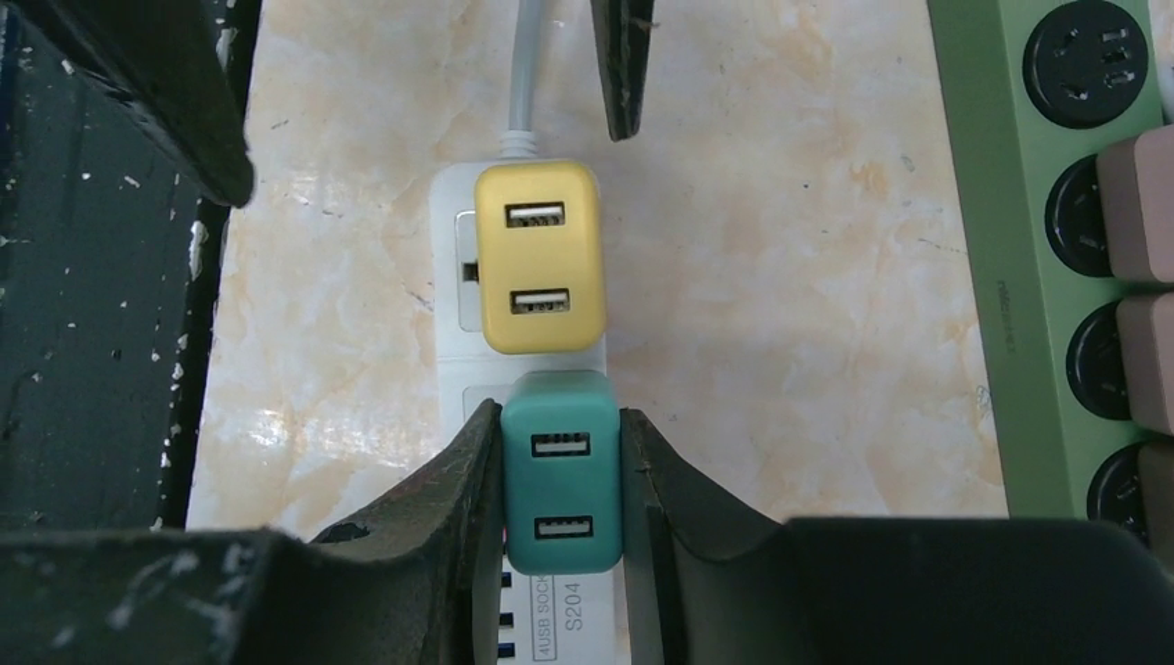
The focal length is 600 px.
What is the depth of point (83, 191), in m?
0.19
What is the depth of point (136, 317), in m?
0.19
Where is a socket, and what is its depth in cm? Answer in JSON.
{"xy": [1016, 144], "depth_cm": 17.7}
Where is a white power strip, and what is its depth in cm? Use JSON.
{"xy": [555, 608], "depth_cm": 17.4}
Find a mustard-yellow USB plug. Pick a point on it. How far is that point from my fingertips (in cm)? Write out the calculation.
Where the fingertips would meet: pixel (571, 419), depth ≈ 14.9 cm
Mustard-yellow USB plug: pixel (540, 250), depth ≈ 12.3 cm
Ahead = object depth − fingertip depth = 12.3 − 14.9 = -2.6 cm
Right of the fingertips ≈ -0.6 cm
Down from the fingertips ≈ -3.8 cm
Total distance = √(ahead² + right² + down²) = √((-2.6)² + (-0.6)² + (-3.8)²) = 4.6 cm
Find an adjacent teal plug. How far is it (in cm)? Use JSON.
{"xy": [560, 414], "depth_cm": 12.6}
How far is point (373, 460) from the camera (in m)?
0.20
